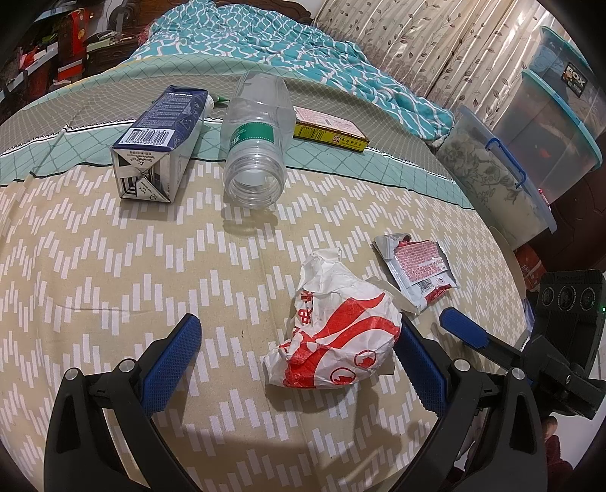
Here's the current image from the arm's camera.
- depth reading for pixel column 244, row 233: 15 cm
- closest to lens, pixel column 274, row 332 or pixel column 294, row 83: Pixel column 274, row 332
- pixel column 461, row 188 depth from viewpoint: 55 cm
- camera range to pixel column 473, row 344: 13 cm
- Distance (pixel column 473, row 344, pixel column 311, row 428): 13 cm
- Distance (pixel column 461, row 188, pixel column 274, row 332): 70 cm
- pixel column 274, row 413 to pixel column 294, row 83 straight line: 50 cm
- viewer distance to pixel column 311, row 428: 10 cm
